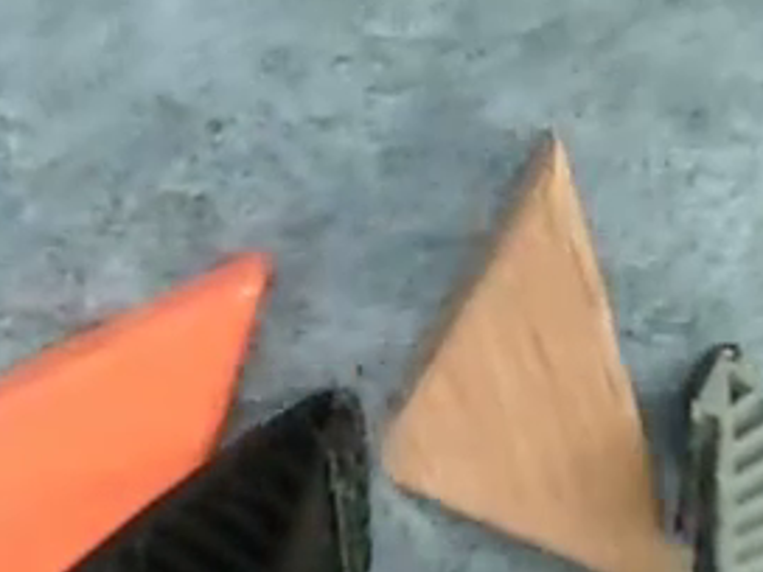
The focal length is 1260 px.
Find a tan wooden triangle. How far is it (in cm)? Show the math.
Position in the image: (511, 371)
Endpoints: (382, 445), (627, 370)
Span in pixels = sqrt((627 - 382)**2 + (445 - 370)**2) = 256 px
Real span ~ 2.4 cm
Depth = focal length * real span / span in pixels = 1260 * 2.4 / 256 = 11.8 cm
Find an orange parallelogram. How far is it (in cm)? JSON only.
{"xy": [63, 466], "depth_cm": 11.5}
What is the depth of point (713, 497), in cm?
10.3
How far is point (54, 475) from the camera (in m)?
0.115
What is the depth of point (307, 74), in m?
0.112
